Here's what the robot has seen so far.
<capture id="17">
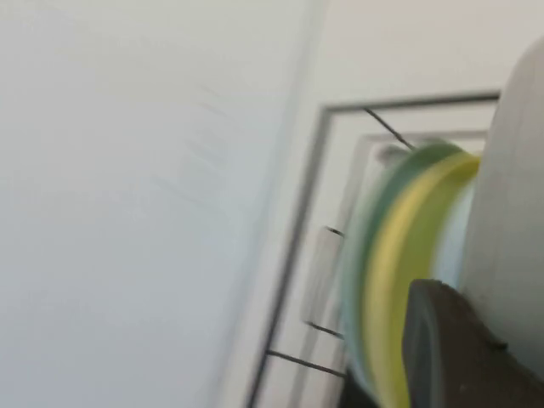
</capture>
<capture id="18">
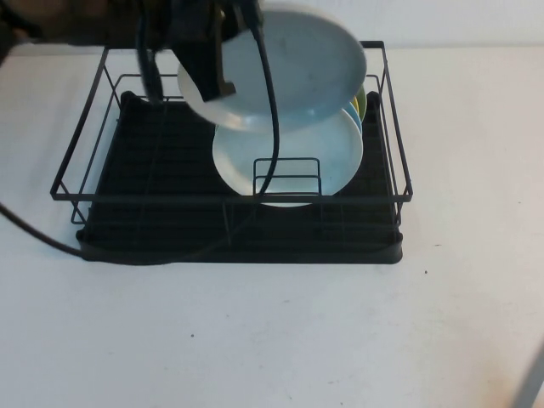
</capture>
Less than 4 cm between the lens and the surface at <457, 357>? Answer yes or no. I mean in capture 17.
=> No.
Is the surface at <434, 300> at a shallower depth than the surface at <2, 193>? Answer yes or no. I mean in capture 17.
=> Yes.
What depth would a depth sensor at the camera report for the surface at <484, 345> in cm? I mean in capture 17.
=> I'd estimate 9.0 cm.
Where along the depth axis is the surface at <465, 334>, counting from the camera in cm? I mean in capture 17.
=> Maybe 9.3 cm.
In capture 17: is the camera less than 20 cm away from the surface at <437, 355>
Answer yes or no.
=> Yes.
